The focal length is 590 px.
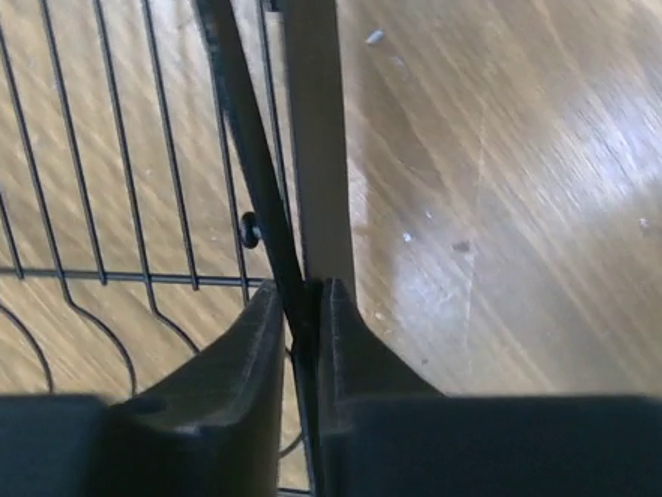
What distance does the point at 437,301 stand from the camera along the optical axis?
0.677 ft

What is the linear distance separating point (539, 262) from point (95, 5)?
16.8 cm

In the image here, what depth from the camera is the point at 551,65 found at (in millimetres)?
166

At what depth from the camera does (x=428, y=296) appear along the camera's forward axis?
20.6 cm

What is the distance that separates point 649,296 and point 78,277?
21.0 centimetres

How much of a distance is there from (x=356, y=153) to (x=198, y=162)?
0.057m

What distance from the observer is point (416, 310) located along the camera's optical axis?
0.210 metres

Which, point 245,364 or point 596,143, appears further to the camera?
point 596,143

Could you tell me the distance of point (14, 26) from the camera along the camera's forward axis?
20.0cm

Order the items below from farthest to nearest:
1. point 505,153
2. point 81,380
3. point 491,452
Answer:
point 81,380
point 505,153
point 491,452

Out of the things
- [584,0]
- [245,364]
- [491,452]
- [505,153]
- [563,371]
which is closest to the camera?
[491,452]

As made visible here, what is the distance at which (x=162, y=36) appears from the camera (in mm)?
189

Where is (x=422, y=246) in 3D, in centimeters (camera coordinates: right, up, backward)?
(3.1, 0.1, -19.9)

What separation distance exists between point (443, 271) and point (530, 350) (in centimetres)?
4.2

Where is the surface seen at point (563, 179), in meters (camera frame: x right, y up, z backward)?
(0.071, 0.021, -0.178)

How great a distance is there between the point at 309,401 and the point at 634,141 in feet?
0.388

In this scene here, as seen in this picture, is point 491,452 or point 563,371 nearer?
point 491,452

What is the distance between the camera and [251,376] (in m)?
0.086

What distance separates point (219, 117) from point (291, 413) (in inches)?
4.78

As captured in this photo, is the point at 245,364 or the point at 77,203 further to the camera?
the point at 77,203

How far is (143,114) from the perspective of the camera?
0.664 ft

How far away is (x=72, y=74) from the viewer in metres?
0.202

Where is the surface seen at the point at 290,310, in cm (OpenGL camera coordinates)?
(-0.9, -1.3, -12.8)
